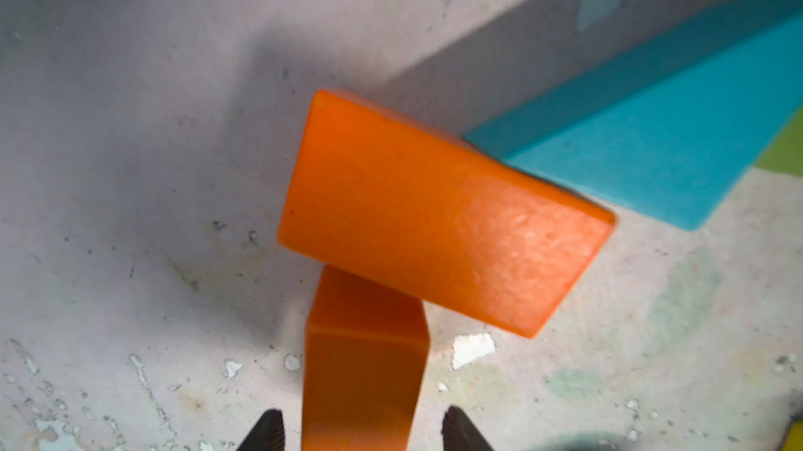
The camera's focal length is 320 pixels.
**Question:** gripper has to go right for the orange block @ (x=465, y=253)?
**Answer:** Yes

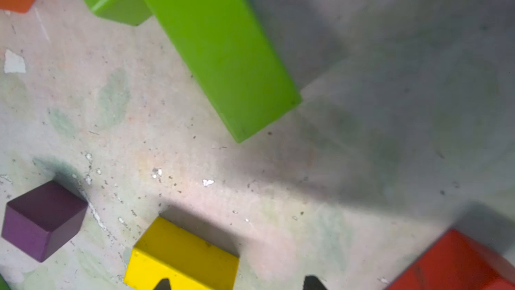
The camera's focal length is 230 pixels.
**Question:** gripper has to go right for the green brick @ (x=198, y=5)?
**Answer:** No

